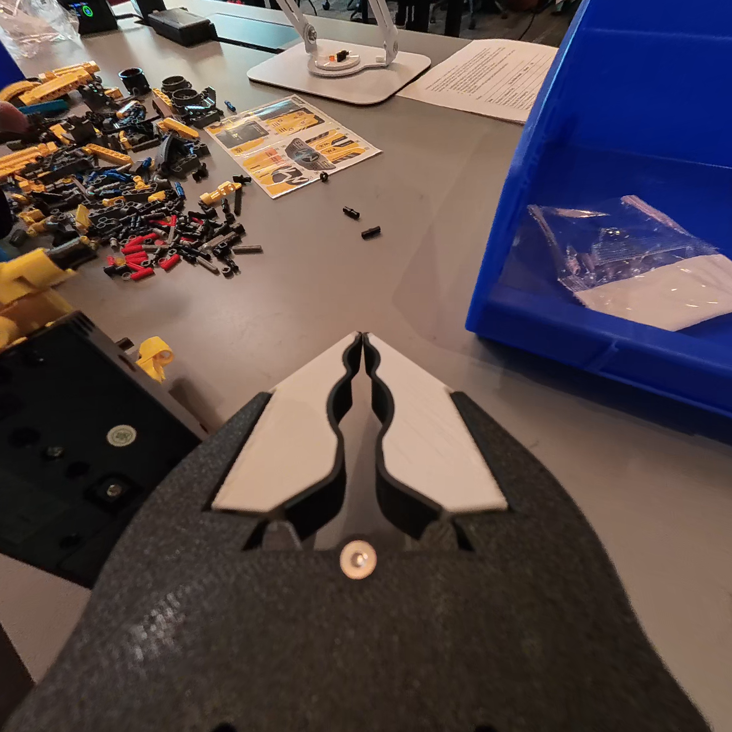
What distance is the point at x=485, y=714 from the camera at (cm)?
That's 3.8 cm.
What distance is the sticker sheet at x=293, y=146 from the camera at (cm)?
That's 33.4 cm.
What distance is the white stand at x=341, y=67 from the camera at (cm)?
That's 41.0 cm.
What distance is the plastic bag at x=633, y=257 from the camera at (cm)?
That's 21.1 cm.
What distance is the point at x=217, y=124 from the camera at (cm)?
That's 36.9 cm.
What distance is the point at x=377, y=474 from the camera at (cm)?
That's 7.7 cm.
